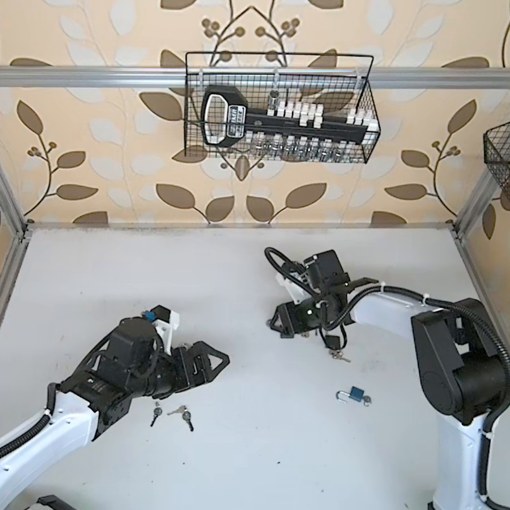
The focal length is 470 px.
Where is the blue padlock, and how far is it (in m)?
(353, 395), 0.927 m
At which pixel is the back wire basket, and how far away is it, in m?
(275, 107), 0.835 m
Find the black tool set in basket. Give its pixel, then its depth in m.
(227, 118), 0.859 m
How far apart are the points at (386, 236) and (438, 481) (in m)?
0.704
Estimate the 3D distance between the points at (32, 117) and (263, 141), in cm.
52.1
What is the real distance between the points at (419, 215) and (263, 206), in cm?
42.0
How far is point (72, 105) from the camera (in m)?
1.000
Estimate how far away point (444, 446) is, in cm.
61.7
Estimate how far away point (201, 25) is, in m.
0.878
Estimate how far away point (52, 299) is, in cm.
108.9
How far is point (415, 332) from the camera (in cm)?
58.0
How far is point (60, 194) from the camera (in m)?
1.203
